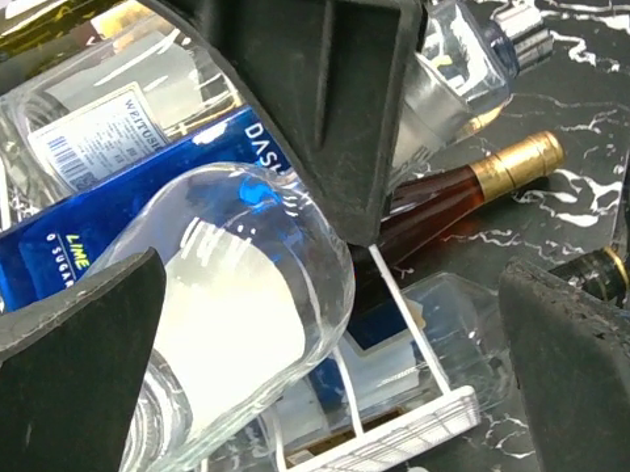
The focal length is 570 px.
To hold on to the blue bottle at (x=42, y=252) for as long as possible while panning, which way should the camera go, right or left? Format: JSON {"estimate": "left"}
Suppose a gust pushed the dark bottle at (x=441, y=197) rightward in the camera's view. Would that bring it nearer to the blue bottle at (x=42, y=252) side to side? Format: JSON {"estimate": "no"}
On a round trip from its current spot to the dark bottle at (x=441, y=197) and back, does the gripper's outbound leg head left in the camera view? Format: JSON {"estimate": "no"}
